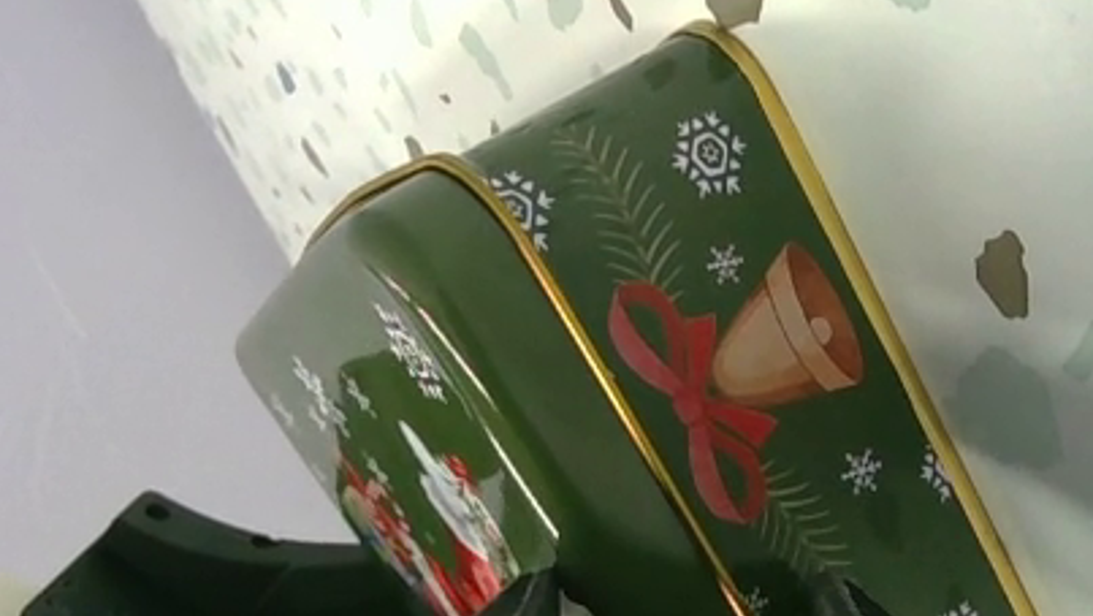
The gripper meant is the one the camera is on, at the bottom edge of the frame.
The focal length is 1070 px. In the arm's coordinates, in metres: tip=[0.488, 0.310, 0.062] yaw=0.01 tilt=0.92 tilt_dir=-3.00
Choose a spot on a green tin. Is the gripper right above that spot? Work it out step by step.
Green tin: pixel (592, 345)
Where the gripper would land: (684, 598)
Gap right in the picture ≈ -0.023 m
Gap up in the picture ≈ 0.030 m
Picture right, in the arm's axes = (cos(yaw), sin(yaw)) = (cos(0.01), sin(0.01)) = (1.000, 0.010)
Picture up, in the arm's axes = (-sin(yaw), cos(yaw)) = (-0.010, 1.000)
Move = gap right · picture right + gap up · picture up = -0.023 · (1.000, 0.010) + 0.030 · (-0.010, 1.000) = (-0.023, 0.030) m
New position = tip + move = (0.488, 0.310) + (-0.023, 0.030) = (0.465, 0.340) m
Length of the move = √((-0.023)² + 0.030²) = 0.038 m
Lined up (within 0.02 m)? 0.038 ≥ 0.02, so no
